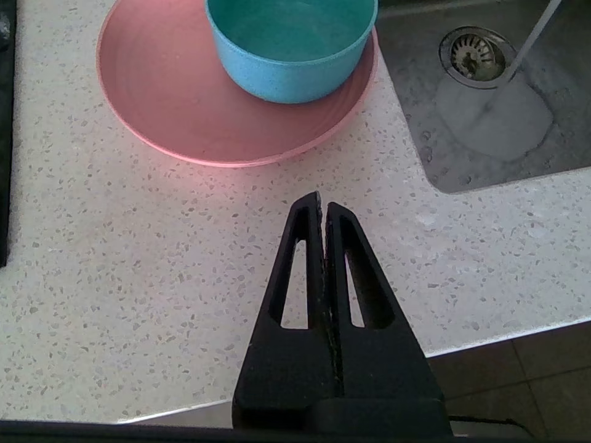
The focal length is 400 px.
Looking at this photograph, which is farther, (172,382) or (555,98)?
(555,98)

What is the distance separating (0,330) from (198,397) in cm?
13.5

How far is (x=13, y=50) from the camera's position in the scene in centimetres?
32.2

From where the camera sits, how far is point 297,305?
0.254 metres

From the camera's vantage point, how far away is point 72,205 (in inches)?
10.85

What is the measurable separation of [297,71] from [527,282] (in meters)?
0.202

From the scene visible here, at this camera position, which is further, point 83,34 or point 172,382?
point 83,34

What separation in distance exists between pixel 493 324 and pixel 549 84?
202mm

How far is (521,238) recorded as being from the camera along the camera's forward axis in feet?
0.903

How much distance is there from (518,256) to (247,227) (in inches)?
7.17

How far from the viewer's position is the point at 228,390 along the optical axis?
23.4cm

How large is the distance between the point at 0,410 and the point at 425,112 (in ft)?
1.142

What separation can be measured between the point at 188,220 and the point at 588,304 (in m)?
0.268

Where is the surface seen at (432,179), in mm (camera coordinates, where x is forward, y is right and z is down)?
(290, 99, -30)

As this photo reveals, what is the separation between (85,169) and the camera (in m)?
0.285

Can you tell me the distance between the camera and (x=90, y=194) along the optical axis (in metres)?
0.279

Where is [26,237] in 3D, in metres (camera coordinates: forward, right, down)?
(0.267, -0.185, 0.011)

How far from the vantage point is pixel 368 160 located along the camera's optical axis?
0.293 m

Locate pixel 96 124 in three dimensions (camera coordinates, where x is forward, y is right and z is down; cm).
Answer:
(29.9, -15.1, -7.4)

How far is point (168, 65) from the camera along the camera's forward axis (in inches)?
11.97
